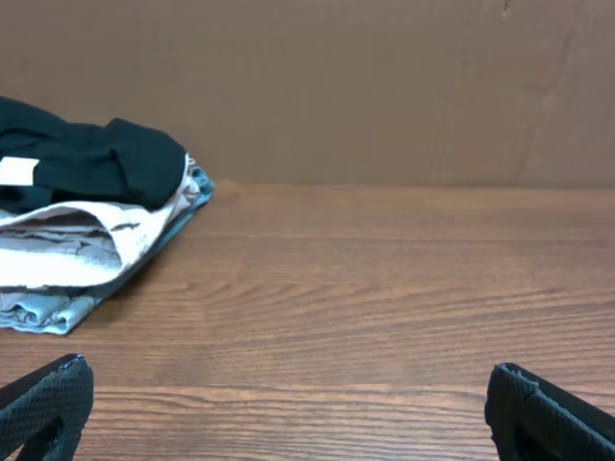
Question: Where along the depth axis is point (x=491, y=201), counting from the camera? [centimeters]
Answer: 60.2 centimeters

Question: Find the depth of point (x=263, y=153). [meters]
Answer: 0.595 meters

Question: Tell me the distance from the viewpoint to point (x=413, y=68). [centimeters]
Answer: 54.3 centimeters

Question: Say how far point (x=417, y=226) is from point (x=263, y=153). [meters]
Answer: 0.236 meters

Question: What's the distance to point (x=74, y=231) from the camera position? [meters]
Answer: 0.335 meters

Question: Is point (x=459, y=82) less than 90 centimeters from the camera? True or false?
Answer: true

